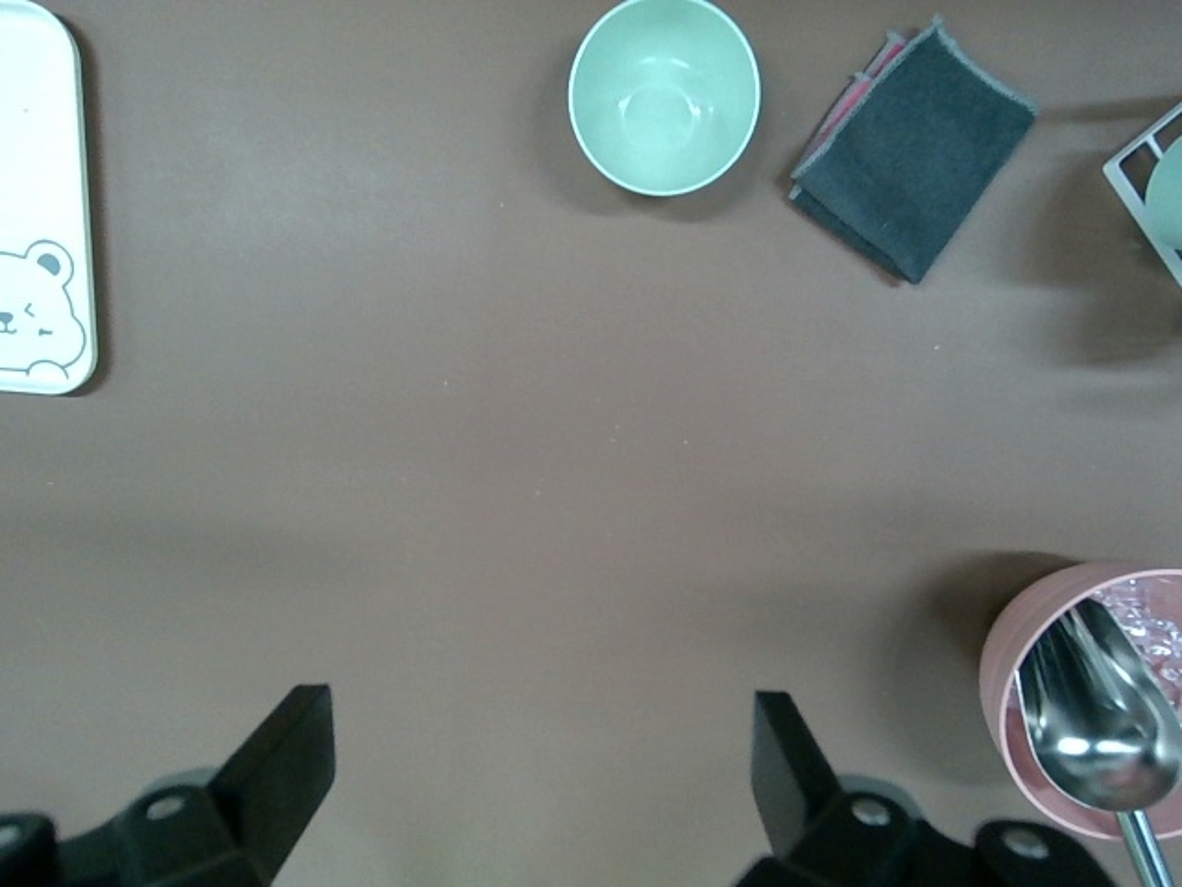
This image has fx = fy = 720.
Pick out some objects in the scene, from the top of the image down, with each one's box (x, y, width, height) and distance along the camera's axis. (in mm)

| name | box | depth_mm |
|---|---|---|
| mint green bowl | [569, 0, 192, 196] | 491 |
| white bear tray | [0, 0, 96, 394] | 518 |
| folded dark green cloth | [789, 18, 247, 265] | 483 |
| pink cup | [979, 562, 203, 277] | 487 |
| metal spoon | [1018, 601, 164, 286] | 507 |

